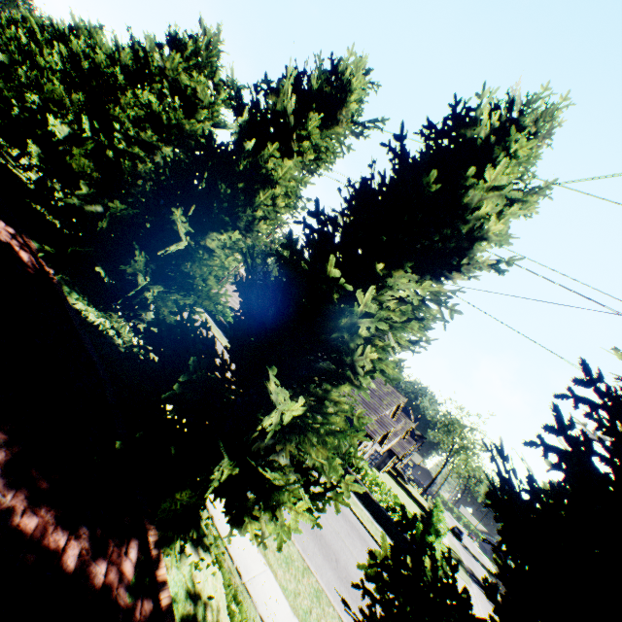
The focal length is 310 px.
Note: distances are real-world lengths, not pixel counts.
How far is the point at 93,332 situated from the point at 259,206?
491 cm

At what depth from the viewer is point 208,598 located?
4.45 meters

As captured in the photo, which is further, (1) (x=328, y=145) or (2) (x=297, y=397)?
(1) (x=328, y=145)

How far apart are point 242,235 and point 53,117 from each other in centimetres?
1262

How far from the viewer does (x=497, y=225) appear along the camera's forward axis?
4844mm

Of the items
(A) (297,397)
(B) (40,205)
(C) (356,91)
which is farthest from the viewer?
(B) (40,205)

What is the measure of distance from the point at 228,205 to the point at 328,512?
12.9 meters

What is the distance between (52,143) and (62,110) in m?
1.85

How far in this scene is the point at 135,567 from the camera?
378 cm

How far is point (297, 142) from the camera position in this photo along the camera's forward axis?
29.8ft

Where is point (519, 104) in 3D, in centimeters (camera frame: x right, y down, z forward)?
(457, -453, 682)

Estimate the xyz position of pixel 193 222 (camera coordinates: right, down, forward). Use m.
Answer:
(-3.34, -2.54, 8.88)

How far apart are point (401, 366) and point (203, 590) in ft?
15.6

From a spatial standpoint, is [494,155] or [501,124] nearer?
[494,155]

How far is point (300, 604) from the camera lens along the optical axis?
22.7ft

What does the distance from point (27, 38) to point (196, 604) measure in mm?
52142

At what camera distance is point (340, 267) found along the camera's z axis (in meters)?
5.60

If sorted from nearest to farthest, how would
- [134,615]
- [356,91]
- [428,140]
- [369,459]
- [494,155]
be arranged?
[134,615]
[494,155]
[428,140]
[356,91]
[369,459]

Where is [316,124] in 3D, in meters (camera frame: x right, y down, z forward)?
(0.15, -5.22, 8.73)

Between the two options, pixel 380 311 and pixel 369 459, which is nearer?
pixel 380 311

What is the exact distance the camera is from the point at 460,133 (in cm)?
580

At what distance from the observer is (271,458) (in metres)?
4.85

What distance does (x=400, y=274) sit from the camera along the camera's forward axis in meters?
5.35
